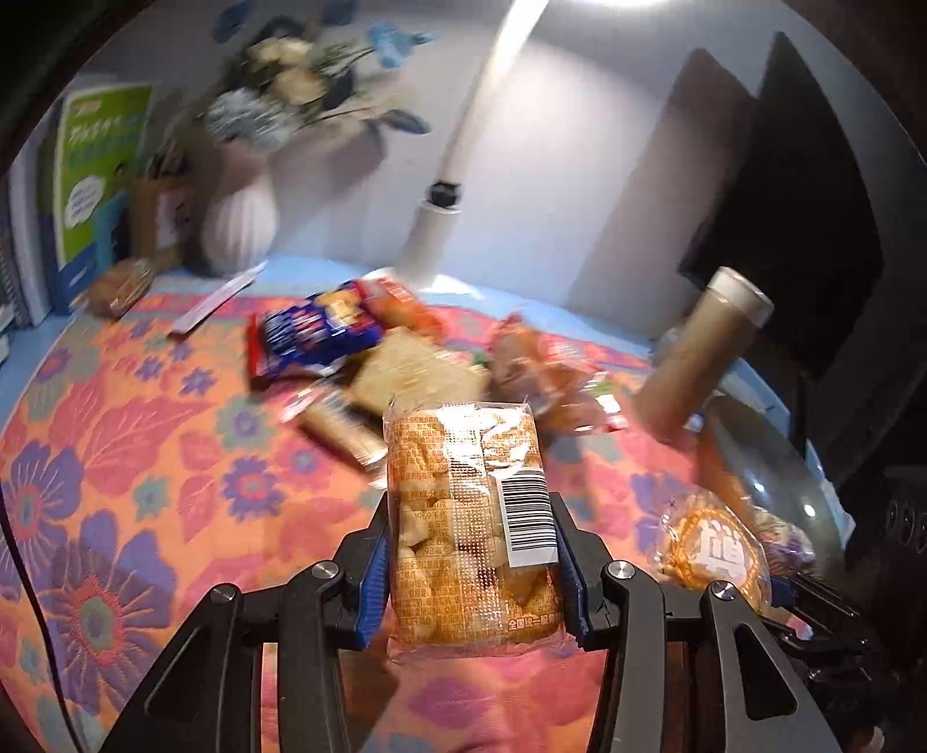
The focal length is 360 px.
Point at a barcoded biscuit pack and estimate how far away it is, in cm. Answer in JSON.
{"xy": [471, 519], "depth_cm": 9.4}
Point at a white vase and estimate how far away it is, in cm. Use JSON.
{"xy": [243, 218], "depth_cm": 28.5}
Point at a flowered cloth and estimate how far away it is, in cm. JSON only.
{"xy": [197, 495], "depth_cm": 15.8}
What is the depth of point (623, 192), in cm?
42.3
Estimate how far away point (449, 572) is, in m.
0.09
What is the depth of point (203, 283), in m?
0.30
